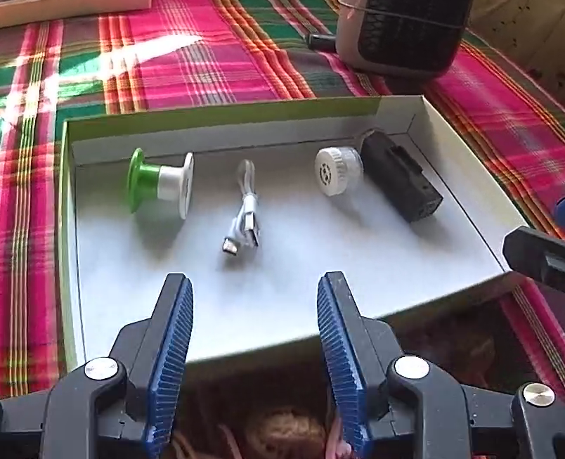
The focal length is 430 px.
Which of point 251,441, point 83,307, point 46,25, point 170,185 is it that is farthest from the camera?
point 46,25

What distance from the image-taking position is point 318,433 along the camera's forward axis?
0.152 m

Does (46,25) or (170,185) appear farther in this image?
(46,25)

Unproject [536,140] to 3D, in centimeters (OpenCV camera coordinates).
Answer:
(24.6, -7.7, 35.9)

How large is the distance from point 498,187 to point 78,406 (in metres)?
0.246

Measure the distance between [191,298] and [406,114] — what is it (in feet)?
0.776

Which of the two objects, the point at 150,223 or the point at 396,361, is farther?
the point at 150,223

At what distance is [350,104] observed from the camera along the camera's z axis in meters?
0.272

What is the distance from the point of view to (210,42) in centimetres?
35.7

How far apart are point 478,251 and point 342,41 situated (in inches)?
8.22

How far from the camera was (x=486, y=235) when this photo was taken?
25.5cm

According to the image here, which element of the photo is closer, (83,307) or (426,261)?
(83,307)

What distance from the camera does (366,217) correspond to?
9.94 inches

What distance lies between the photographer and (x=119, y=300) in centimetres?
19.0

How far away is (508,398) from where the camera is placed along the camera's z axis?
77mm

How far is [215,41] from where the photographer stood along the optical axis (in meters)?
0.361

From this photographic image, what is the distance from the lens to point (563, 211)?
0.186m

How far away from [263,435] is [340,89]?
0.276 meters

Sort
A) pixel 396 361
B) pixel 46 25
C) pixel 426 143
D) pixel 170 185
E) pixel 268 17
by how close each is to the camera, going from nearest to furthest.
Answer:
1. pixel 396 361
2. pixel 170 185
3. pixel 426 143
4. pixel 46 25
5. pixel 268 17

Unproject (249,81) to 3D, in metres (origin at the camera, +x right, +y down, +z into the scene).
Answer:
(-0.025, -0.115, 0.323)

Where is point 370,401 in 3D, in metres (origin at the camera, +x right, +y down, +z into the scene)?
(0.017, 0.033, 0.077)

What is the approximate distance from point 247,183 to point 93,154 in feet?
0.303

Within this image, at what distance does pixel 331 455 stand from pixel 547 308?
17.2cm
